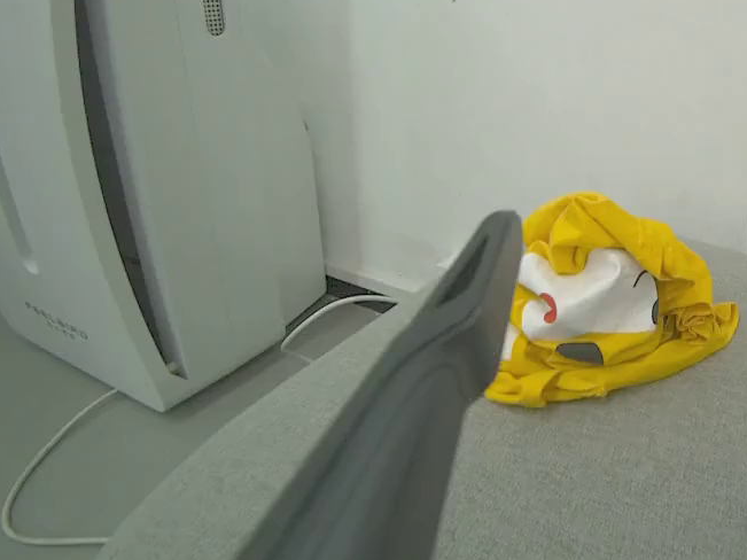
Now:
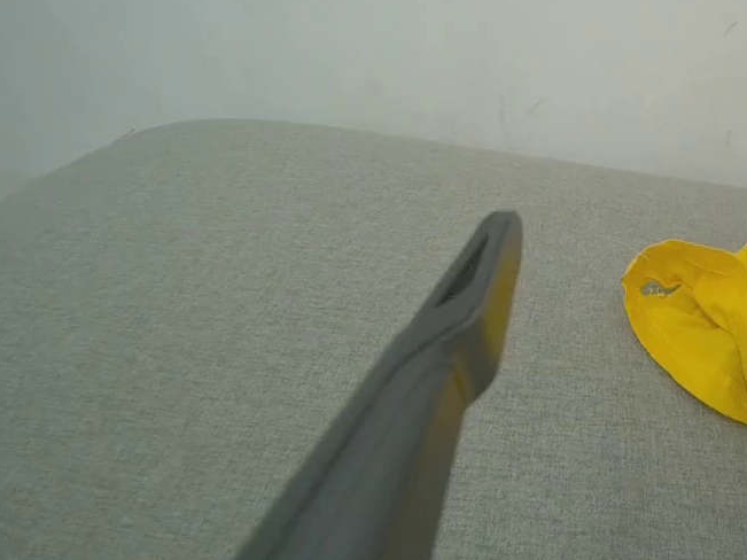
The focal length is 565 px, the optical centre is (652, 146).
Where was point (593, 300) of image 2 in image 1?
out of view
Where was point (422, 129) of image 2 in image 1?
[716, 236]
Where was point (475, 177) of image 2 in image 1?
out of view
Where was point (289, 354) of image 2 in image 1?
[700, 406]
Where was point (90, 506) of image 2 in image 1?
[602, 485]
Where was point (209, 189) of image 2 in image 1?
hidden
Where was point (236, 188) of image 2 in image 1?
hidden
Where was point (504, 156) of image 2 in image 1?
out of view
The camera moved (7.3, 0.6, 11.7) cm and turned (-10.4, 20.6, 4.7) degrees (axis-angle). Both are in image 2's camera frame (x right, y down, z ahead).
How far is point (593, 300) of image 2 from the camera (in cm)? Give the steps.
Match in image 1: out of view, so can't triangulate
Depth ≈ 31.6 cm
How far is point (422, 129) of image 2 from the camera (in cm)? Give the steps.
Match in image 1: (716, 236)
Lens distortion: small
Without the rotation = (716, 236) rotated by (10.4, -20.6, -4.7) degrees = (513, 135)
Disparity in x = 513 - 422 = 91 px
Pixels from centre = 513 - 652 = -139 px
Depth = (focal length * move right - pixels from centre * move ahead) / disparity = (565 * 7.3 - (-139) * 11.7) / 91 = (4124.5 - (-1626.3)) / 91 = 5750.8 / 91 = 63.2 cm
